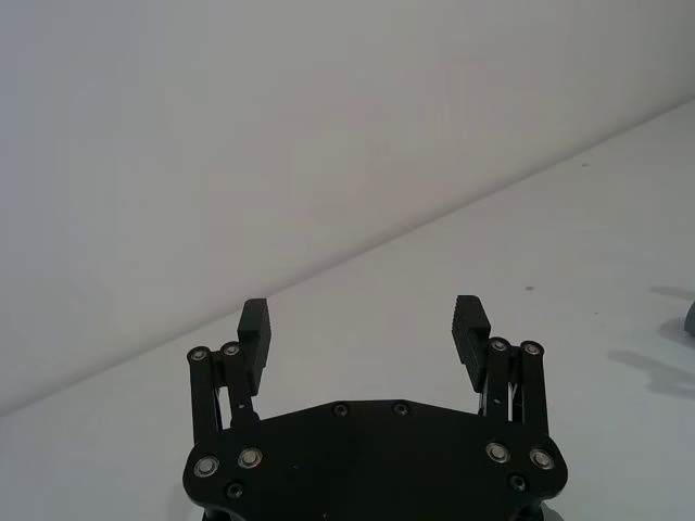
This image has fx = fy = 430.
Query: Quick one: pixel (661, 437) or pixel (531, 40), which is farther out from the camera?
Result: Pixel (531, 40).
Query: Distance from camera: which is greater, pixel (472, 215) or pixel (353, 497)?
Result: Pixel (472, 215).
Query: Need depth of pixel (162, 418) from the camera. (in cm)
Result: 27.9 centimetres.
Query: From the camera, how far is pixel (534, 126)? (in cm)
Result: 50.4 centimetres.
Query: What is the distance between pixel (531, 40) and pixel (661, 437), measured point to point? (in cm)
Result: 40.1 centimetres.
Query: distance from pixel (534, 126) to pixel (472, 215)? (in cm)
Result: 16.0 centimetres.
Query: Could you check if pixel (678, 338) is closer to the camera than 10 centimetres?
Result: No.
